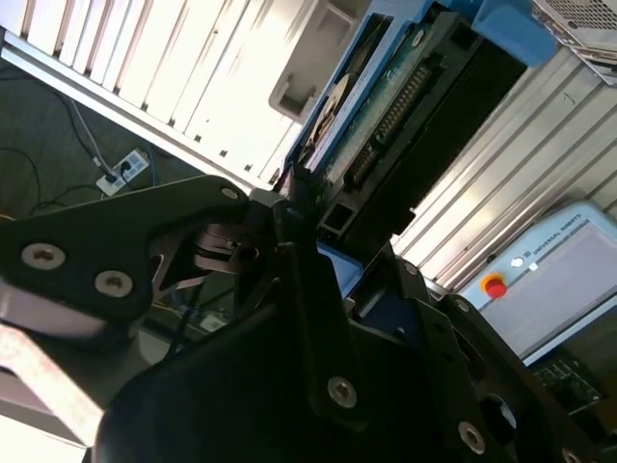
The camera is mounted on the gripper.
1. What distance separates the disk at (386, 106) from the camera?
Somewhere near 112 millimetres.
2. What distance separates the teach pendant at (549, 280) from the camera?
Somewhere near 590 millimetres.
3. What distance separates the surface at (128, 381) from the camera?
Somewhere near 64 millimetres.
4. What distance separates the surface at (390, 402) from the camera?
Somewhere near 79 millimetres.
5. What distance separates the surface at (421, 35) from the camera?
Somewhere near 110 millimetres.
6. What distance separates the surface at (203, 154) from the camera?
Somewhere near 544 millimetres.
